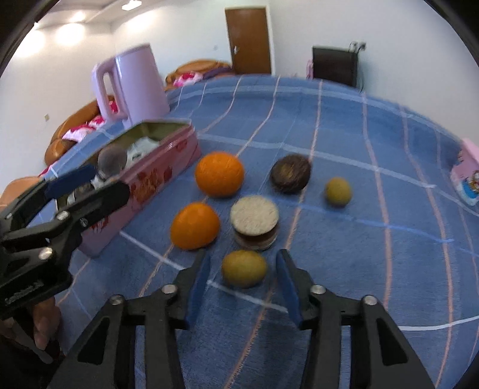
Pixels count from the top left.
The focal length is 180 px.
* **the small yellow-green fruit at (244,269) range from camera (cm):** 10.8
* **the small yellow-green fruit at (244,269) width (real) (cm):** 2.9
